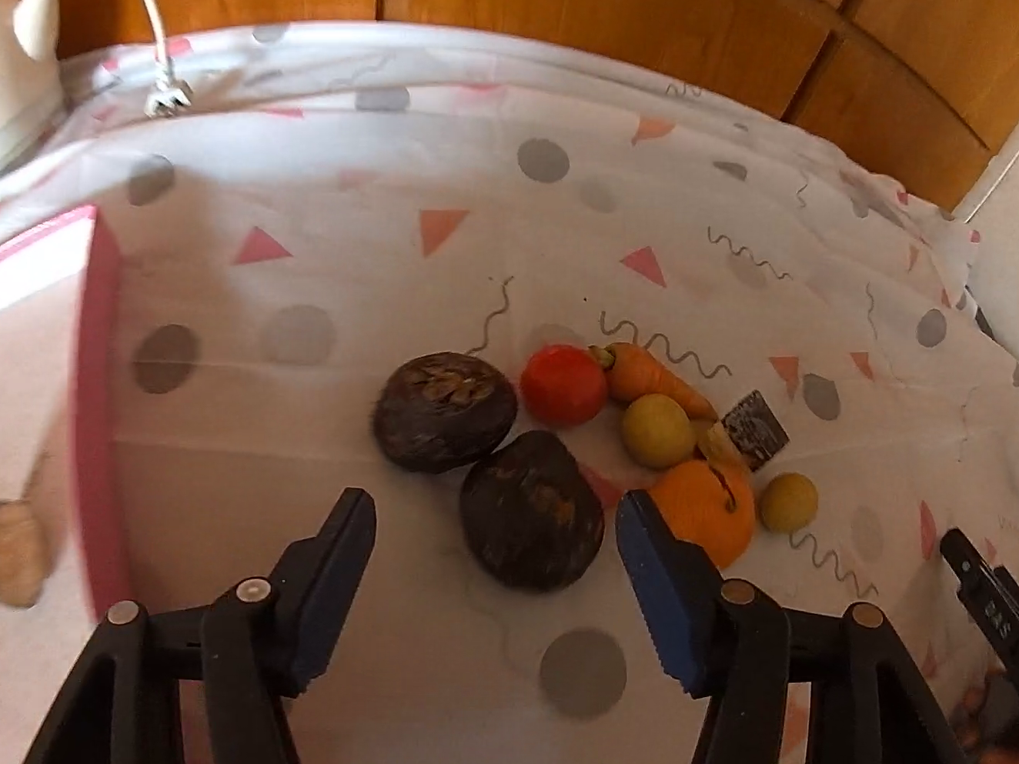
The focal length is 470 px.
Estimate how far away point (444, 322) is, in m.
0.19
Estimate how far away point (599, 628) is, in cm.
13.3
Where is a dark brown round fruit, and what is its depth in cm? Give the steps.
Location: (446, 410)
Edge pixels: (373, 433), (512, 388)
Size in the image = sqrt((512 - 373)^2 + (433 - 388)^2) = 146 px
Real size ≈ 4.5 cm
Depth = focal length * real size / size in the image = 470 * 4.5 / 146 = 14.5 cm
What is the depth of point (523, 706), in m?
0.12
